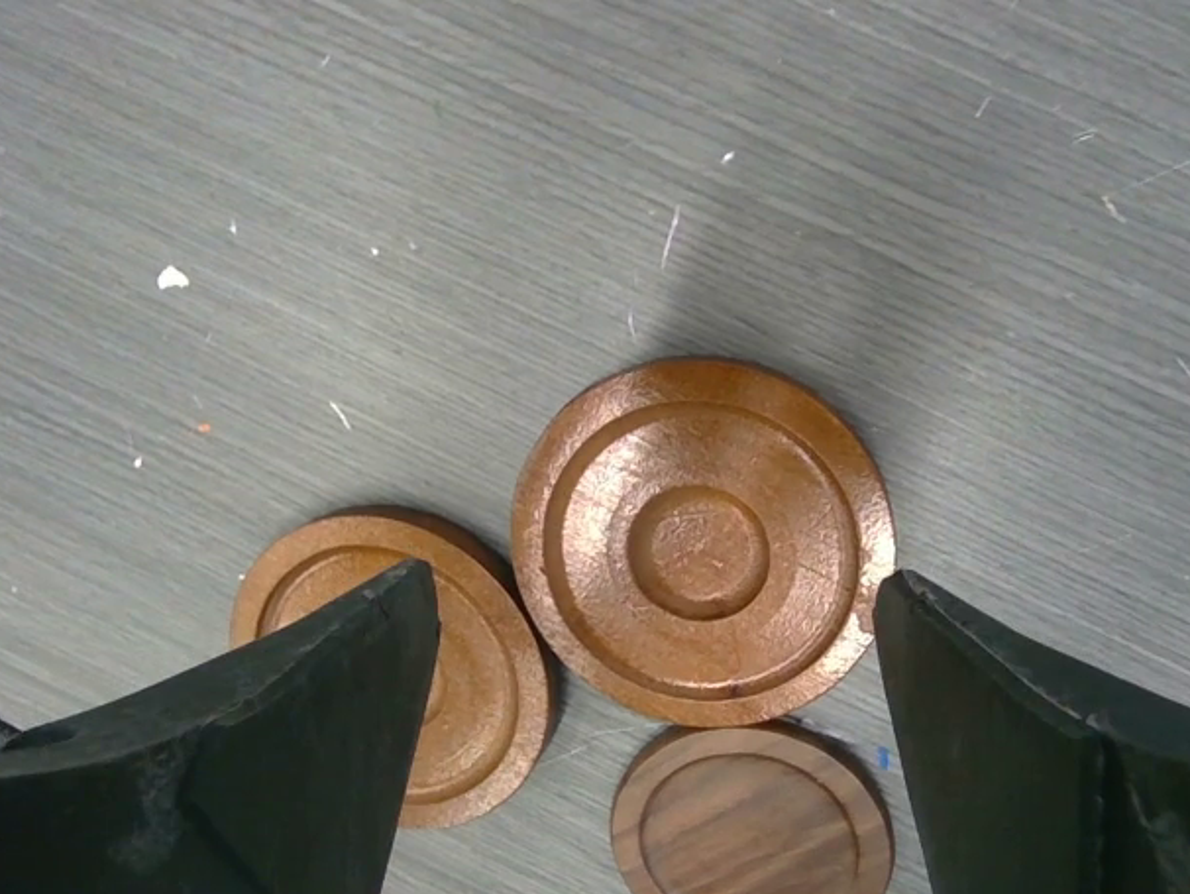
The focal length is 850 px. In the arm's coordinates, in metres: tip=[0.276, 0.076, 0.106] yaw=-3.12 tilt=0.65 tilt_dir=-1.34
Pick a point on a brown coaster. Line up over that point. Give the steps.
Brown coaster: at (702, 502)
Spot straight below the gripper: (710, 472)
Error right in the image ≈ -0.002 m
Error up in the image ≈ -0.009 m
Image right, in the arm's axes = (cos(yaw), sin(yaw)) = (cos(-3.12), sin(-3.12)) = (-1.000, -0.022)
Image up, in the arm's axes = (-sin(yaw), cos(yaw)) = (0.022, -1.000)
Move = error right * image right + error up * image up = -0.002 * (-1.000, -0.022) + (-0.009) * (0.022, -1.000) = (0.002, 0.009) m
New position = tip + move = (0.276, 0.076) + (0.002, 0.009) = (0.278, 0.085) m
Length of the move = sqrt(0.002^2 + 0.009^2) = 0.009 m
Lined up already (within 0.02 m)? 0.009 < 0.02, so yes
